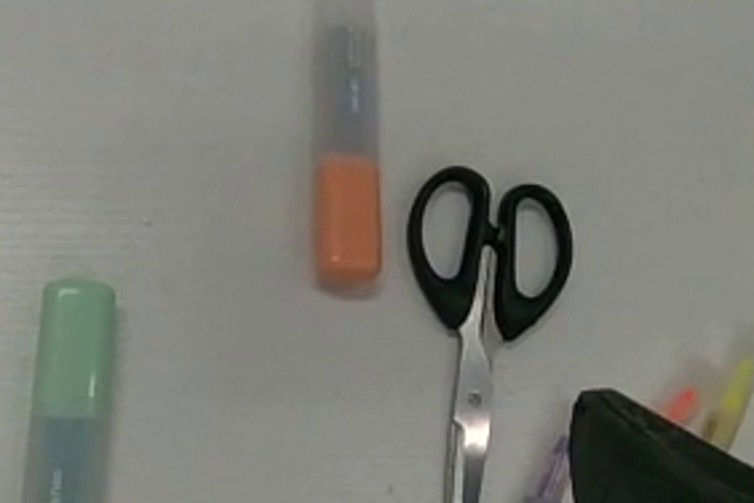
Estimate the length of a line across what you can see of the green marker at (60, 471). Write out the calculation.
Physical size ≈ 2.4 cm
Edge pixels: (28, 469), (103, 474)
Size in pixels = sqrt((103 - 28)^2 + (474 - 469)^2) = 75 px
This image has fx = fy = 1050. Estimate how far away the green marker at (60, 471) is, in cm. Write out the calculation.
Depth = focal length * physical size / size in pixels = 1050 * 2.4 / 75 = 33.6 cm
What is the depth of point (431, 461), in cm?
36.8
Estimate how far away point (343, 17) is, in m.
0.402
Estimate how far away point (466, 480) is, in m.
0.367
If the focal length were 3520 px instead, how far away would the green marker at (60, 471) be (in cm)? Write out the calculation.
Depth = focal length * physical size / size in pixels = 3520 * 2.4 / 75 = 112.6 cm
